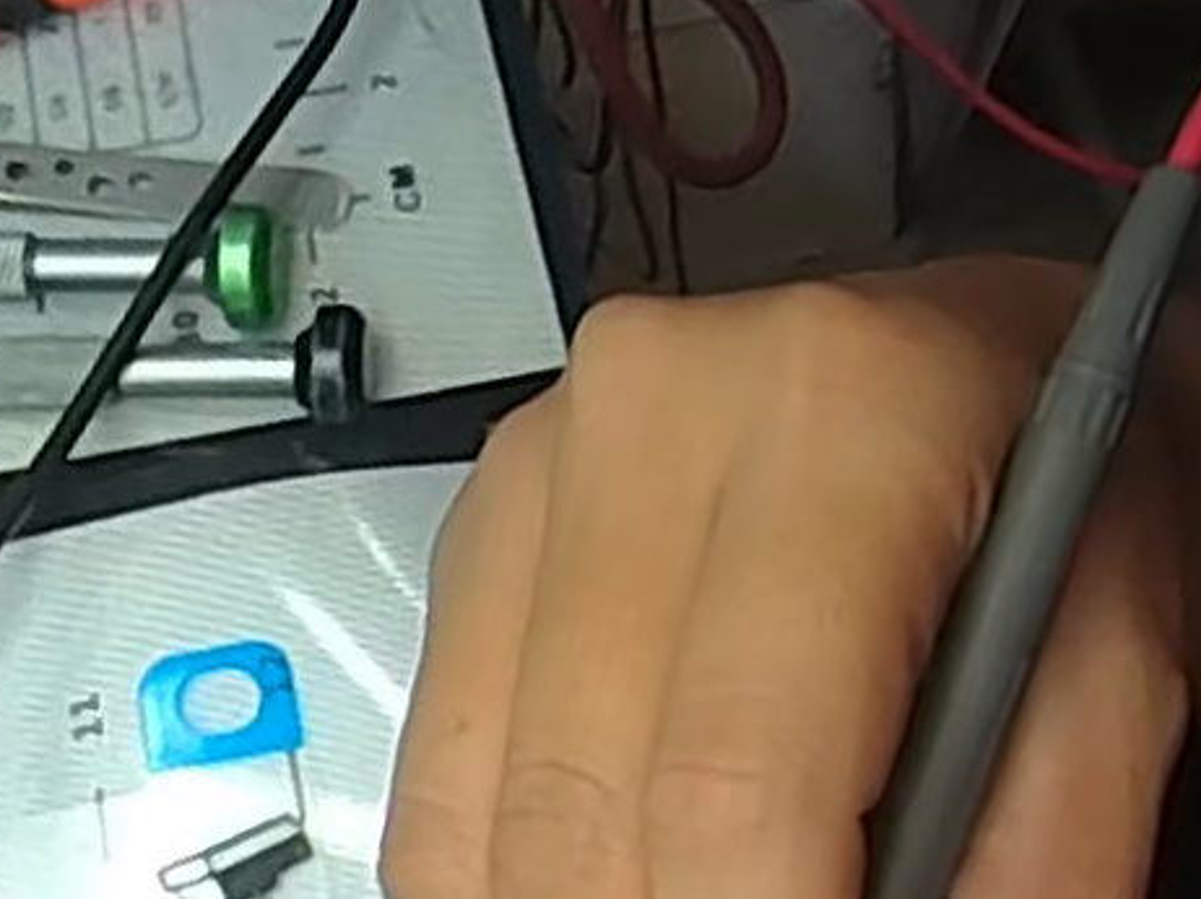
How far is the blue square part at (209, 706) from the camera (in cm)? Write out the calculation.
Opposite edges: (138, 719), (299, 691)
Real span ≈ 2.1 cm
Span in pixels = √((299 − 138)² + (719 − 691)²) = 163 px
Focal length ≈ 1900 px
Depth = focal length × real span ÷ span in pixels = 1900 × 2.1 ÷ 163 = 24.5 cm
